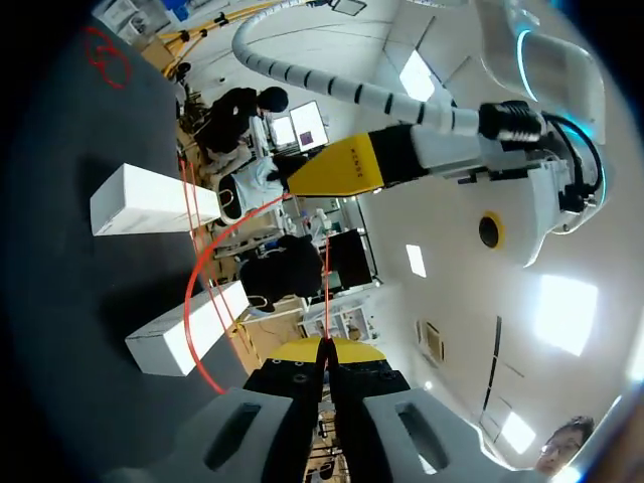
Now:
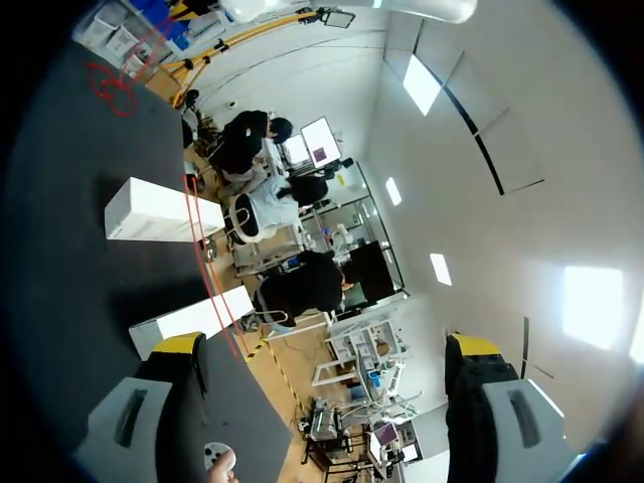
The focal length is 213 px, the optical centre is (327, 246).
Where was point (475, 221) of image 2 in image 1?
[455, 219]
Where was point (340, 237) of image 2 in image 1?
[318, 222]
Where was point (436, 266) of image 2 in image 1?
[411, 257]
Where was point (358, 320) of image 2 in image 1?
[331, 305]
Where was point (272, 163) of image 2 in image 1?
[257, 143]
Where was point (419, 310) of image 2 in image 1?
[391, 298]
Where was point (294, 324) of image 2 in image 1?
[272, 309]
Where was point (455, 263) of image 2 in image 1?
[431, 256]
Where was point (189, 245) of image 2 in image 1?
[182, 234]
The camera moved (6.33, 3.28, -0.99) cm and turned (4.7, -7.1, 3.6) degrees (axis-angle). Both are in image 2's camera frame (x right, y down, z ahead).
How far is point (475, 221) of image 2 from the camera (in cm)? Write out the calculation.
In image 1: (455, 219)
Lens distortion: too large to triangulate
Depth ≈ 203.3 cm
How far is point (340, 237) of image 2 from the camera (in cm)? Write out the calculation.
In image 1: (318, 222)
Lens distortion: small
With the camera's turn undone = (318, 222) rotated by (-4.7, 7.1, -3.6) degrees = (343, 239)
Parallax in x = 343 − 340 = 3 px, too small to triangulate
Depth ≈ 361.9 cm
